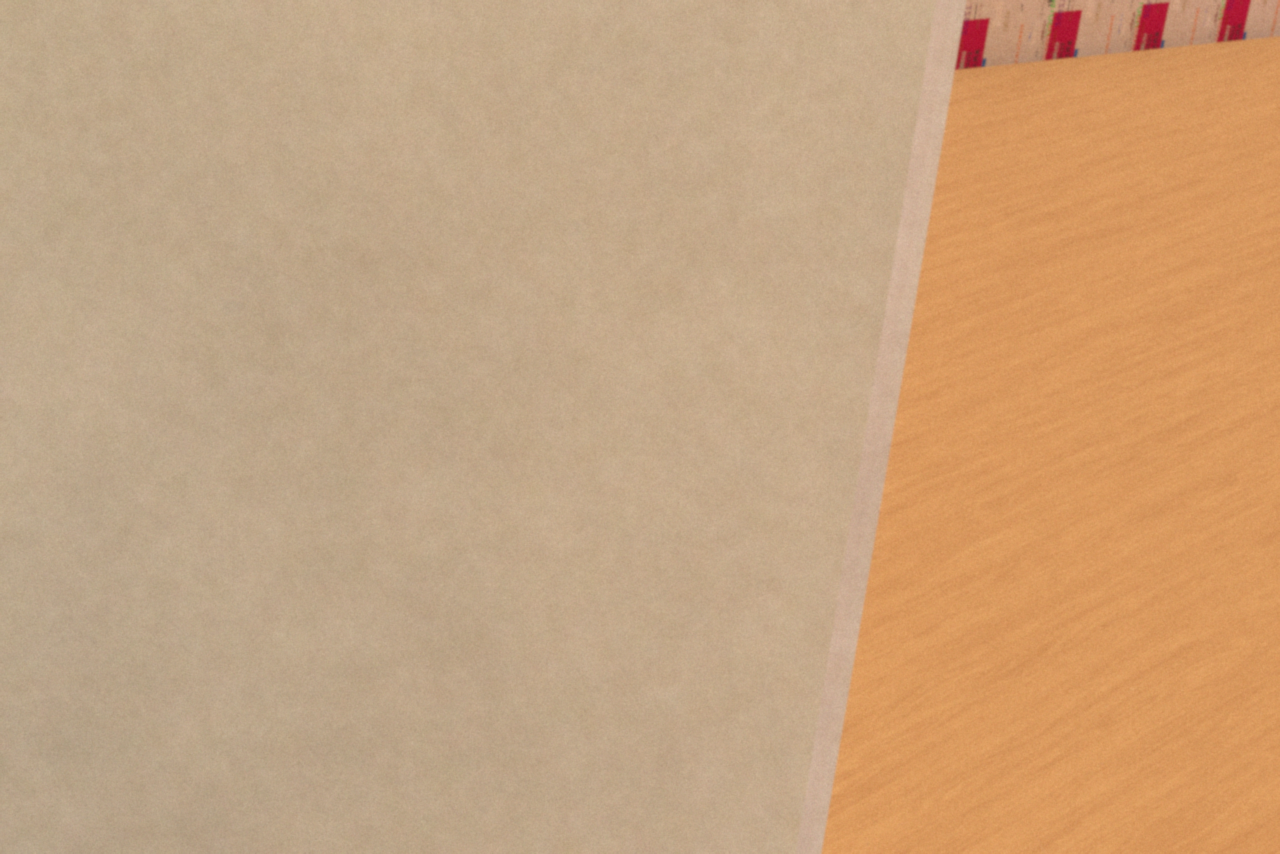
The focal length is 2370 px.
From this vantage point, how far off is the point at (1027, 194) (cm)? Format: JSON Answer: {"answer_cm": 320.0}
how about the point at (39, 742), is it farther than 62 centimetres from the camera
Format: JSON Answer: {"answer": false}
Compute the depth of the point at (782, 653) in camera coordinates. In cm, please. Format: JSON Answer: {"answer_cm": 28.0}
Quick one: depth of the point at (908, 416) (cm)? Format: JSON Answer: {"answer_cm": 249.6}
